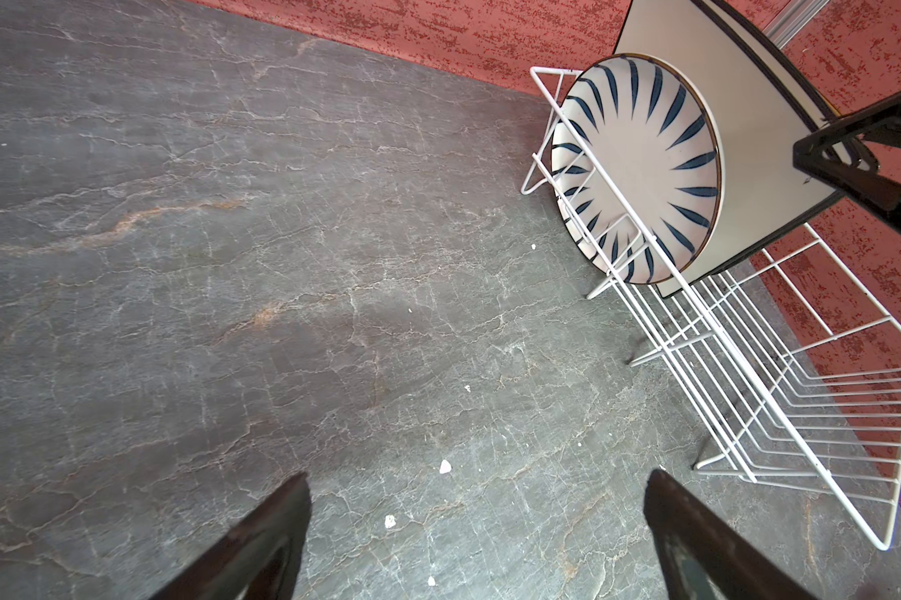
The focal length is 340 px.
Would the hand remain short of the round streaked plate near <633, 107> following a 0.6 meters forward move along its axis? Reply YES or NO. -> NO
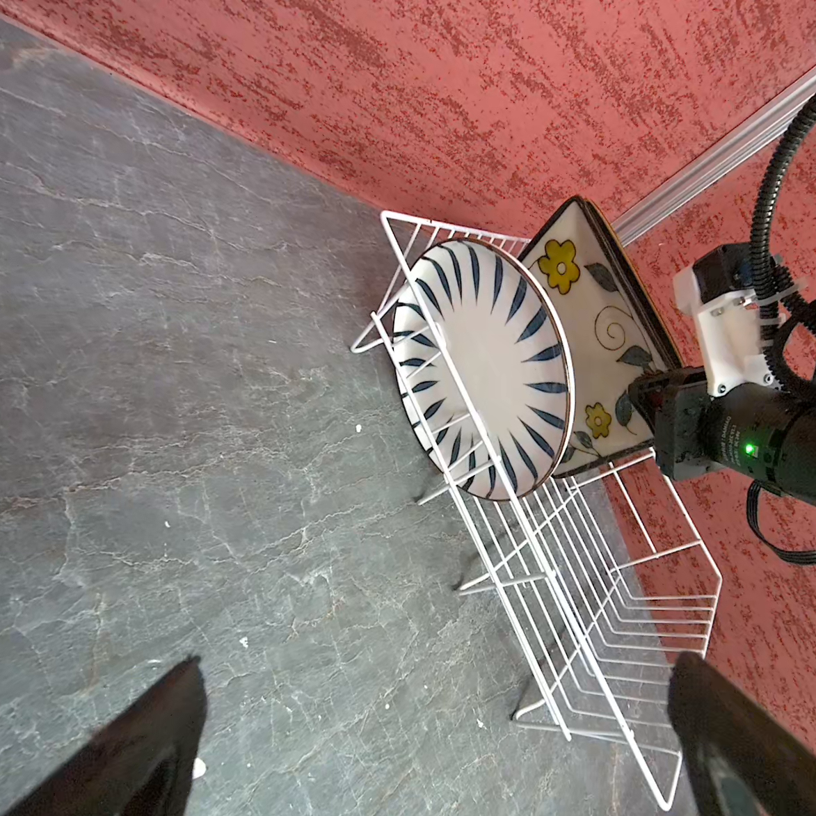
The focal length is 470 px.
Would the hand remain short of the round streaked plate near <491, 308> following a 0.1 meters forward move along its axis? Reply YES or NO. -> YES
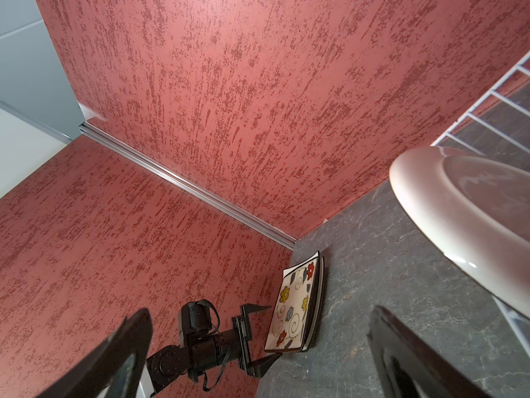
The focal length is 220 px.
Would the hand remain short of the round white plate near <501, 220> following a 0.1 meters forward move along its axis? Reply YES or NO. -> NO
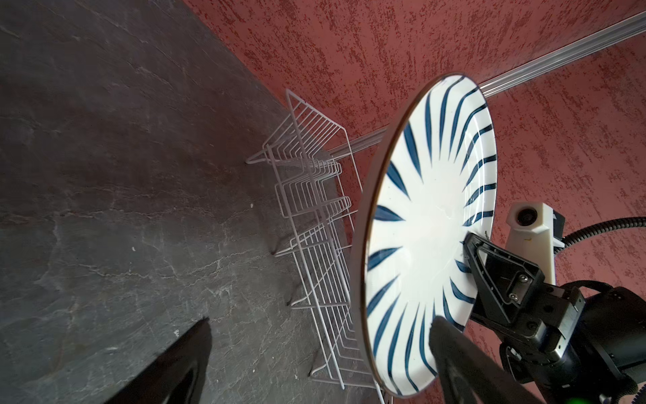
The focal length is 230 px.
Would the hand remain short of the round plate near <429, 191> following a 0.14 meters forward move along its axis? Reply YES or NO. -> NO
